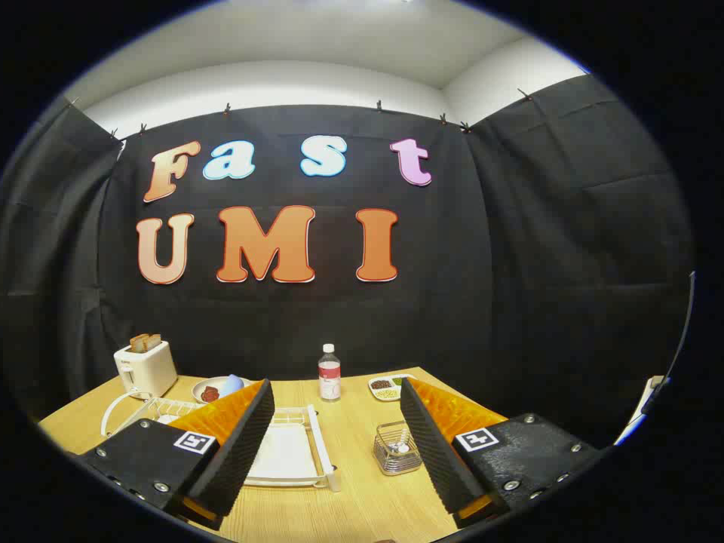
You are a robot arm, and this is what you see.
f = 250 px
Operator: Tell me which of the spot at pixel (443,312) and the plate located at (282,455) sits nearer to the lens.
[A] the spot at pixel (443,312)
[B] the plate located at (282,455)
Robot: [B]
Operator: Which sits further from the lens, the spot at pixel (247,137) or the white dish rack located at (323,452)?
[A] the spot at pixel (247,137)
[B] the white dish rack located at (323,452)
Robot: [A]
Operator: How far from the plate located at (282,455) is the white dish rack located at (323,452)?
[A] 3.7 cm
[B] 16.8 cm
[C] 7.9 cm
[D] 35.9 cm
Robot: [B]
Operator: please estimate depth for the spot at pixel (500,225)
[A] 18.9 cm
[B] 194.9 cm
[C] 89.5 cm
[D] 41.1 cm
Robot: [C]
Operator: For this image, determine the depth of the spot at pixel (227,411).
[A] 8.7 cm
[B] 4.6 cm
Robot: [A]
